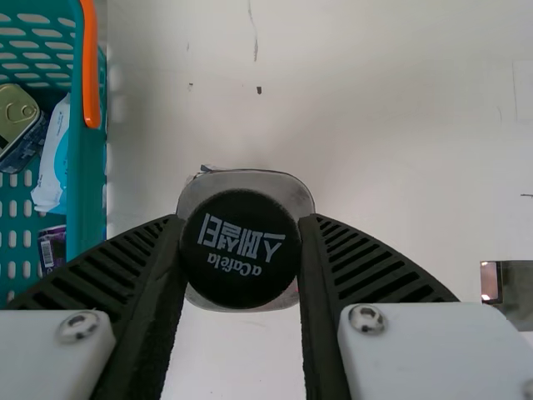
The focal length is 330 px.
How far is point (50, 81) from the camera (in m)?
0.38
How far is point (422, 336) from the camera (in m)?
0.06
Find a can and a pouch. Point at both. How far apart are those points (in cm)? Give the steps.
Can: pixel (17, 117), depth: about 35.9 cm
Pouch: pixel (55, 158), depth: about 36.1 cm
Difference across the image: about 6.1 cm
Depth difference = 36.1 - 35.9 = 0.2 cm
Distance = sqrt(difference across the image^2 + depth difference^2) = sqrt(6.1^2 + 0.2^2) = 6.1 cm
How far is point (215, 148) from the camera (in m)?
0.28
